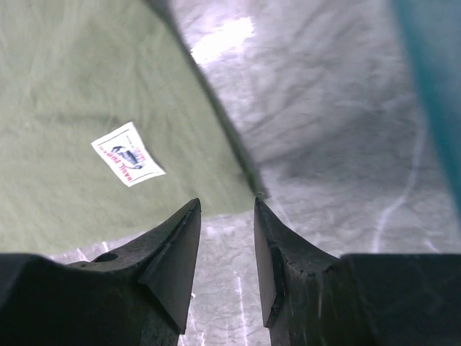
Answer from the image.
Query: Robot, how far forward along the gripper's pointing direction is the white label from your fingertips, in millimeters? A rough figure will do. Digits only.
Result: 55
Query: How far laterally do the gripper fingers have to travel to be aligned with the white label, in millimeters? A rough figure will do. Digits only. Count left as positive.
Result: 75
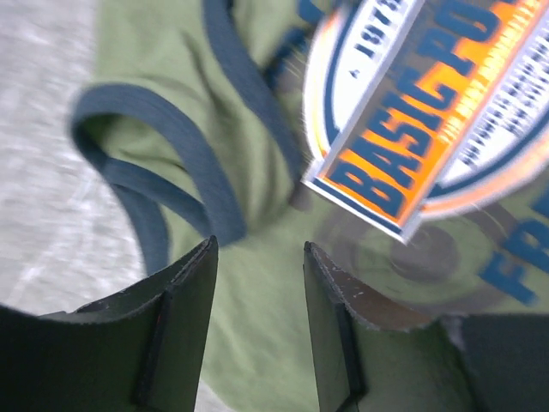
Query: Robot, how far forward along the gripper's pointing direction is the label from your fingertips, in millimeters? A rough figure will do. Digits only.
Result: 70
Query: How far laterally do the gripper fingers have to travel to be aligned with the label, in millimeters? A rough figure will do. Digits only. Count left as positive.
Result: -82
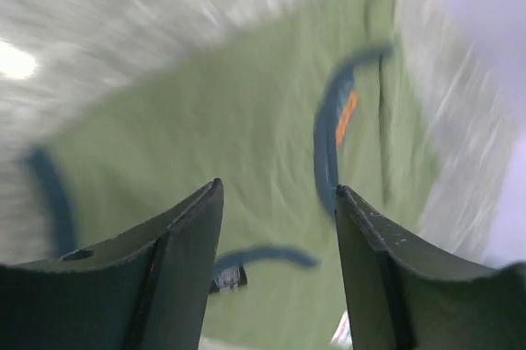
Query: Robot, how far forward along the gripper's pointing direction is the label at <342, 338> from your fingertips, in millimeters? A rough figure will do. Digits only.
Result: 30
Query: How far laterally do the gripper fingers have to travel to be aligned with the label at <342, 338>, in millimeters? A rough figure will do. Digits only. Count left as positive.
Result: -73
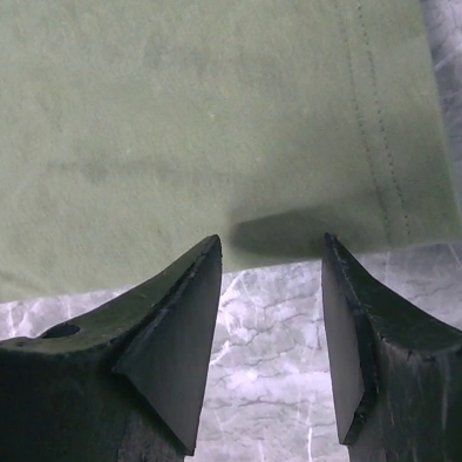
Query: Robot, how far forward along the gripper's pointing direction is the cloth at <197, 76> from your fingertips, in millimeters? A rough figure will do. Digits only.
Result: 48
Query: How far laterally do the gripper fingers have to travel to be aligned with the cloth, in millimeters? A rough figure will do. Digits only. Positive means left.
Result: 25
